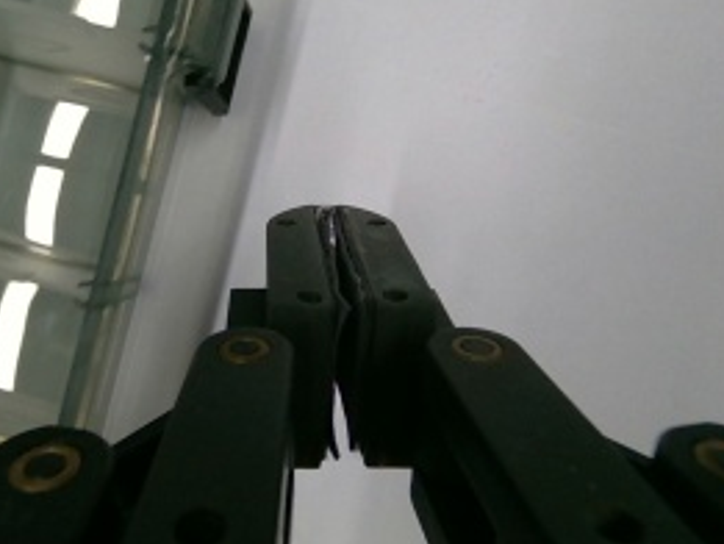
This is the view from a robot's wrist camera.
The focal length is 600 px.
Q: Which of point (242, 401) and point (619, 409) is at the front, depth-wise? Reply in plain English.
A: Point (242, 401) is nearer the lens.
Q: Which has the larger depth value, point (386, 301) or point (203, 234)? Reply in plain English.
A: Point (203, 234) is deeper.
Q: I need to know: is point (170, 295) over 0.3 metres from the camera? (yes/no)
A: no
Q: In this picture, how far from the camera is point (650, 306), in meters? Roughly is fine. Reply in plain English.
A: I'd say 0.16 metres.
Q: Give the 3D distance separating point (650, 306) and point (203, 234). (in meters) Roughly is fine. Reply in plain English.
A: 0.11 metres or so.
